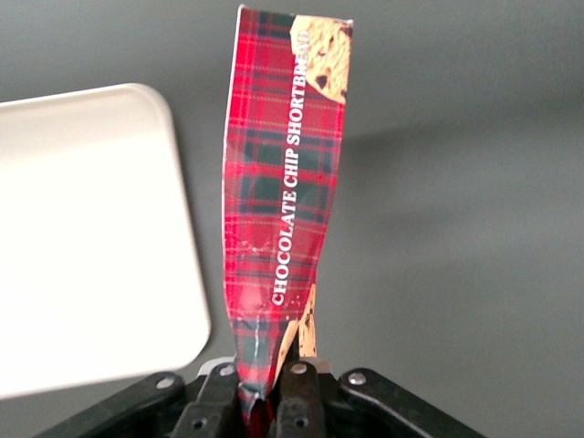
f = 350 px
Roughly how far is the red cookie box near column 285, row 202 from point column 353, row 109 in the actual scene in inches? Answer in JSON.
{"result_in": 9.4}
How far does point column 353, row 109 lie from the point of view of this shot in inches? Answer in JSON.
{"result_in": 12.6}
Could you estimate how far the red cookie box near column 285, row 202 is from the camera in inches? Answer in JSON.
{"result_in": 4.3}
Can you estimate how far point column 538, row 59 is from the tray near column 92, row 237 in inches? Answer in JSON.
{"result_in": 17.1}
How much distance lies between point column 246, row 22 and point column 219, row 28, point to point in inches? Answer in JSON.
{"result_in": 9.4}
Can you see whether point column 219, row 28 or point column 246, row 131 is farther from the camera? Answer in JSON.
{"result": "point column 219, row 28"}
